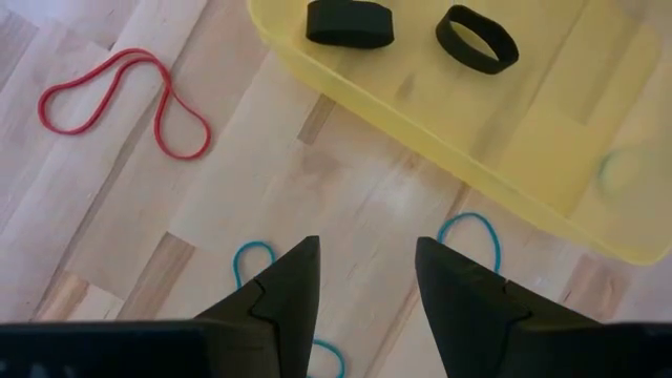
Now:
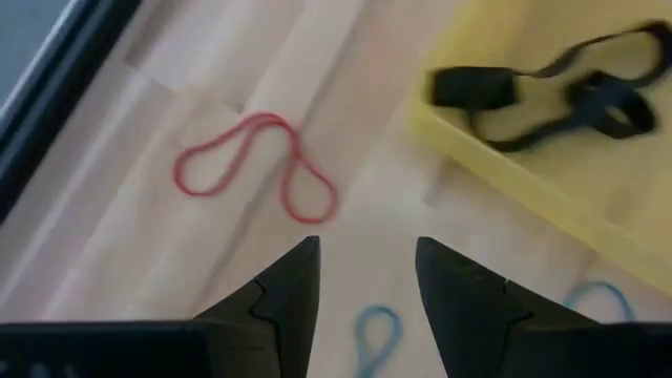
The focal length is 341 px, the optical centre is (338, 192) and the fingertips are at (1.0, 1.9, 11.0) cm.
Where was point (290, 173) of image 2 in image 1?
[163, 111]
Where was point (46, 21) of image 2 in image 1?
out of view
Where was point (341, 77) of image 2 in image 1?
[215, 13]
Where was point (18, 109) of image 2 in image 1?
out of view
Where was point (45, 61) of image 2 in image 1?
out of view
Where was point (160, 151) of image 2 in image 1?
[23, 89]
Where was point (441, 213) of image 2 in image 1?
[315, 149]
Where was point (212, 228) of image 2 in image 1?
[84, 168]
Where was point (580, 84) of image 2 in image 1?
[445, 19]
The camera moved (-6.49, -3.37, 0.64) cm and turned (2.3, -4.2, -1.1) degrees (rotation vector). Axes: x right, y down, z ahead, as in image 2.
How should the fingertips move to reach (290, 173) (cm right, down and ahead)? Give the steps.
Match in image 1: (163, 111)
Lens distortion: small
Corrected for the turn = (163, 111) rotated by (-2.3, 4.2, 1.1) degrees = (196, 125)
Shift in x = 196 - 290 = -94 px
Pixels from centre = 196 - 338 = -142 px
Depth = (focal length · move right - pixels from centre · move ahead) / shift = (341 · (-6.49) - (-142) · 0.64) / (-94) = (-2213.09 - (-90.88)) / (-94) = -2122.21 / (-94) = 22.6 cm
Right of the camera = (x - centre x) · depth / focal length = (290 - 338) · 22.6 / 341 = -3.2 cm
Down from the camera = (y - centre y) · depth / focal length = (173 - 192) · 22.6 / 341 = -1.3 cm
From the fingertips = (right, down, depth) - fingertips = (-3.2, -1.3, 22.6) - (1.0, 1.9, 11.0) = (-4.2, -3.2, 11.6) cm
Would the fingertips close on that exact spot? no
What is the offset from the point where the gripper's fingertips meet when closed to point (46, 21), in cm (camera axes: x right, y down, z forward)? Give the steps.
Match in image 1: out of view, so can't triangulate
Depth ≈ 21.3 cm
Right of the camera ≈ -18.5 cm
Down from the camera ≈ -10.8 cm
From the fingertips = (right, down, depth) - fingertips = (-18.5, -10.8, 21.3) - (1.0, 1.9, 11.0) = (-19.5, -12.7, 10.3) cm
Would the fingertips close on that exact spot? no
